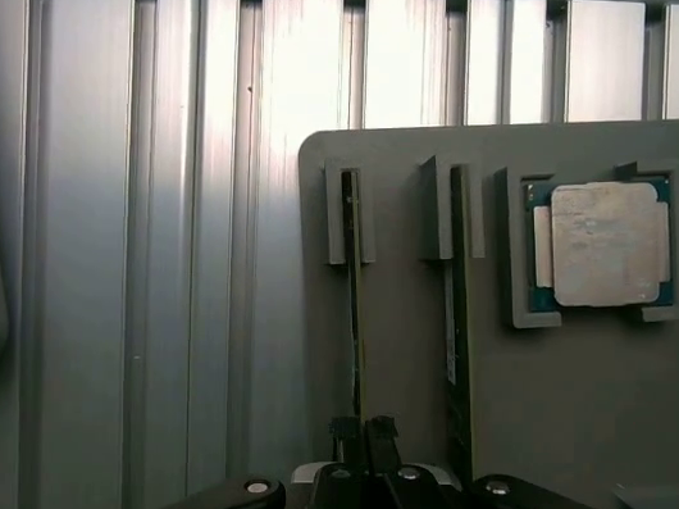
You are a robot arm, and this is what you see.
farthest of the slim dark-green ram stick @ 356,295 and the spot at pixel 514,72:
spot at pixel 514,72
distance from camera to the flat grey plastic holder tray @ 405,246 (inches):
7.4
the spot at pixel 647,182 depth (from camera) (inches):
7.1
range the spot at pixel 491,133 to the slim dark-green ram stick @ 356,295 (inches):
3.2
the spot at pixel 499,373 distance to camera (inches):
7.4
